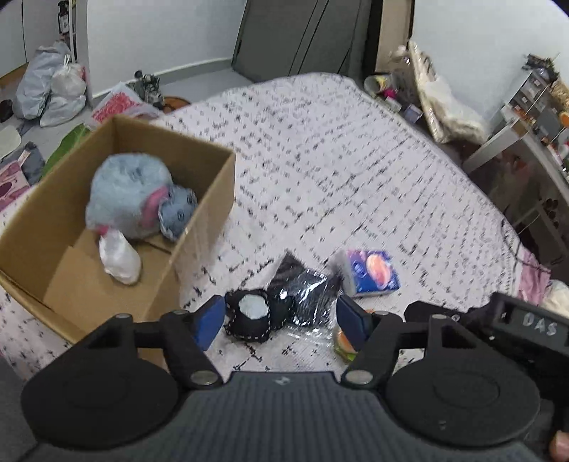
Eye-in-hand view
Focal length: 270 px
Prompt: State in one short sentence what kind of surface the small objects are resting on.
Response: They are resting on a white cloth with a dark floral pattern.

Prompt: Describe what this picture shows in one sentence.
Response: A black gripper reaches over a patterned cloth holding a few small objects, with an open cardboard box containing soft grey items on the left.

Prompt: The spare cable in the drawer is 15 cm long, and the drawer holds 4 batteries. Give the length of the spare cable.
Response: 15 cm

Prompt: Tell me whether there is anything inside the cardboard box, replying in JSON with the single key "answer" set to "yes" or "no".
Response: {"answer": "yes"}

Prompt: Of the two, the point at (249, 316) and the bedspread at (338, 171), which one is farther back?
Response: the bedspread

